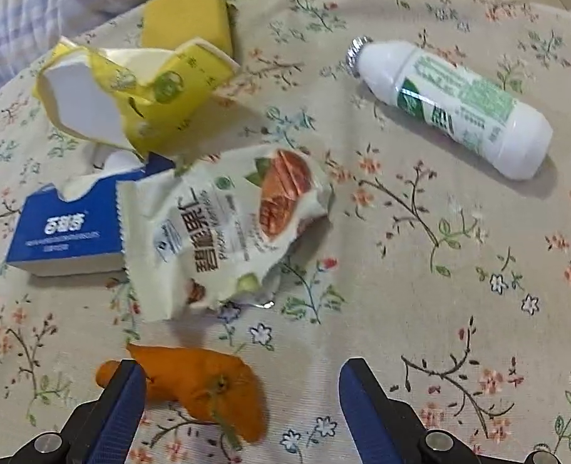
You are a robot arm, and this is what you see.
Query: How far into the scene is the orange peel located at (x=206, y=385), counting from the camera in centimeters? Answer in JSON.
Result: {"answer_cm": 13.2}
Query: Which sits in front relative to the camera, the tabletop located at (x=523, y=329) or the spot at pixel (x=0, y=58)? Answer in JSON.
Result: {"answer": "tabletop located at (x=523, y=329)"}
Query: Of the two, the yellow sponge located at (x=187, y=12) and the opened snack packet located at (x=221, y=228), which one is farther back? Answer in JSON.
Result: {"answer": "yellow sponge"}
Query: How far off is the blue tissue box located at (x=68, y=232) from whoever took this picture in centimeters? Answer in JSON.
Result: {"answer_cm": 17.8}
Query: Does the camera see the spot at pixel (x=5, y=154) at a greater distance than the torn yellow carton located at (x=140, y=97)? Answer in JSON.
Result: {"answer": true}
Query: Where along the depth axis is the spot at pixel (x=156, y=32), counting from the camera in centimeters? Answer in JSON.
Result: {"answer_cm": 23.4}
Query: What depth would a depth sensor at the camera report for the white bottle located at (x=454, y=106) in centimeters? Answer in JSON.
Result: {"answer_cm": 16.8}
